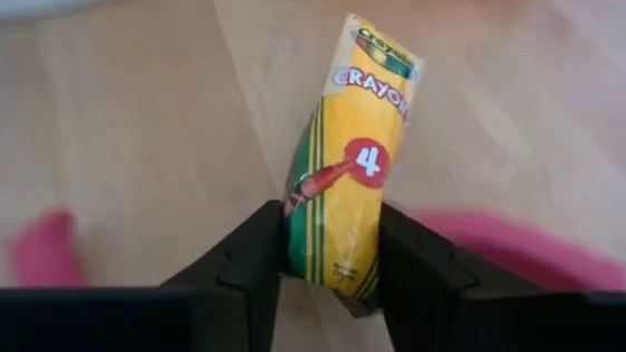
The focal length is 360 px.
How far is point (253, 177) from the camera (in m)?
0.13
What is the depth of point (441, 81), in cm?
15.8
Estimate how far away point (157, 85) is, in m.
0.14
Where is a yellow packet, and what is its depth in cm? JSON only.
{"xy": [351, 139], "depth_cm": 9.6}
